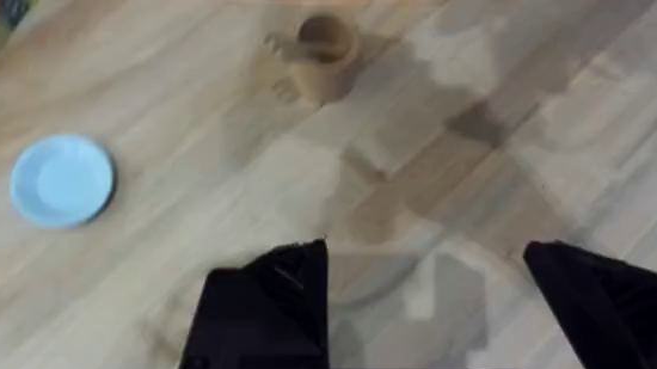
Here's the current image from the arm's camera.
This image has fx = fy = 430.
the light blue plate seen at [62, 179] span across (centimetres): 8.4
